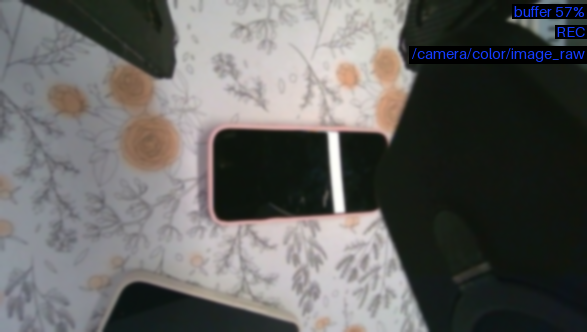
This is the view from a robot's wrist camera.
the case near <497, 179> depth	56 mm
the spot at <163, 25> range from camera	91 mm
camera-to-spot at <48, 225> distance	197 mm
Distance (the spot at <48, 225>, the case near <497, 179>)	249 mm
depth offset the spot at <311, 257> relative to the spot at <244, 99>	35 mm
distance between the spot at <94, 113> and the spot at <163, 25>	141 mm
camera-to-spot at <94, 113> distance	196 mm
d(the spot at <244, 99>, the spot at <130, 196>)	108 mm
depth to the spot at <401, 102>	268 mm
